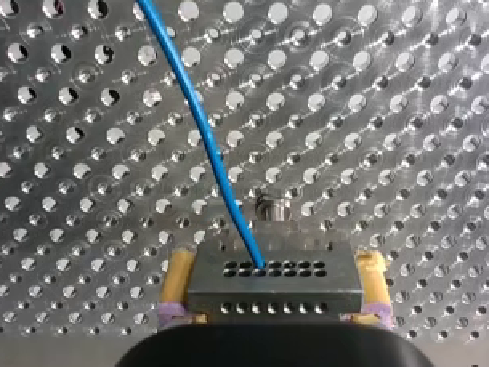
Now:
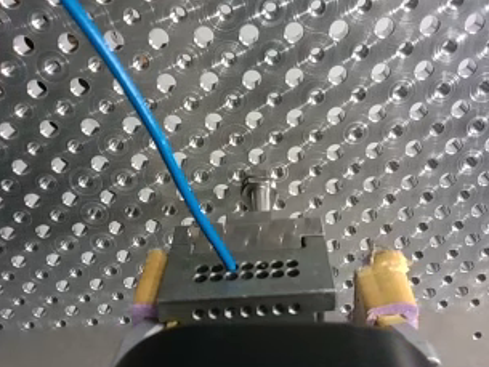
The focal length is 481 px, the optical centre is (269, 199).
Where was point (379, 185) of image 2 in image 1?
[389, 211]
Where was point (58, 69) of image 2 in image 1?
[91, 79]
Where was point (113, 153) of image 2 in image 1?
[134, 162]
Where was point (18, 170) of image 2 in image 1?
[39, 173]
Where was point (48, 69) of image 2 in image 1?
[82, 78]
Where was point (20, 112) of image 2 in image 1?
[48, 117]
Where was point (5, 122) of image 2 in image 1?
[33, 126]
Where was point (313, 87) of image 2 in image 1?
[333, 112]
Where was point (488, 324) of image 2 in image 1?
[485, 358]
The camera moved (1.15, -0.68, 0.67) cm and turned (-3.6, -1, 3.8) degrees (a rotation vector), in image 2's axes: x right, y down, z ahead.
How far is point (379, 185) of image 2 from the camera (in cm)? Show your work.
Same point in image 1: (389, 211)
Lens distortion: small
With the camera's turn undone = (389, 211) rotated by (3.6, 1, -3.8) degrees = (398, 172)
Shift in x = 398 − 379 = 19 px
Pixels from centre = 398 − 269 = 129 px
Depth = (focal length × move right − pixels from centre × move ahead) / shift = (481 × 1.15 − 129 × 0.67) / 19 = (553.15 − 86.43) / 19 = 466.72 / 19 = 24.6 cm
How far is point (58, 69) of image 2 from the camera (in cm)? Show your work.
Same point in image 1: (91, 79)
Lens distortion: small
With the camera's turn undone = (91, 79) rotated by (3.6, 1, -3.8) degrees = (89, 59)
Shift in x = 89 − 58 = 31 px
Pixels from centre = 89 − 269 = -180 px
Depth = (focal length × move right − pixels from centre × move ahead) / shift = (481 × 1.15 − (-180) × 0.67) / 31 = (553.15 − (-120.6)) / 31 = 673.75 / 31 = 21.7 cm
